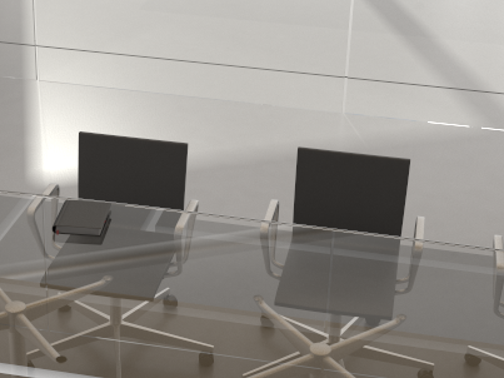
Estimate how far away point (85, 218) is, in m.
3.699
